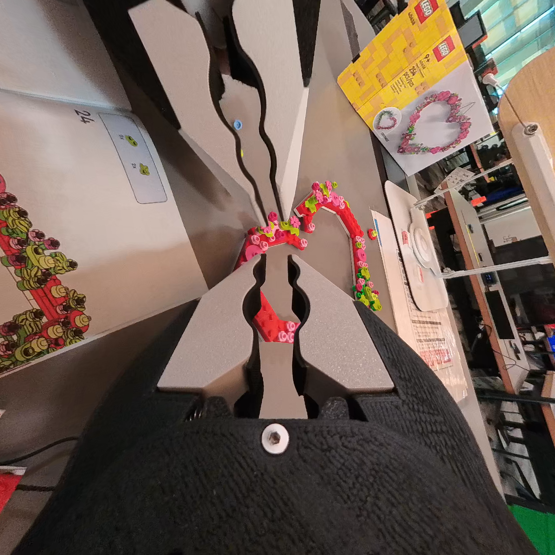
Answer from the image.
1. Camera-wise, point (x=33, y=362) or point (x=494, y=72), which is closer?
Point (x=33, y=362).
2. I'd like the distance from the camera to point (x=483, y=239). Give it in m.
1.694 meters.
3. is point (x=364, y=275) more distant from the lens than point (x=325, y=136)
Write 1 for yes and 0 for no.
0
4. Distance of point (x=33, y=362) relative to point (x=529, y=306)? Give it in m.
3.427 meters.
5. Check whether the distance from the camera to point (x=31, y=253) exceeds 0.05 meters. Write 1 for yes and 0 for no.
1
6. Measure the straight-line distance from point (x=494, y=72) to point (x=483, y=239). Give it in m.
5.309 meters.
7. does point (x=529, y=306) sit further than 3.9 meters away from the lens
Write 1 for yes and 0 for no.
0
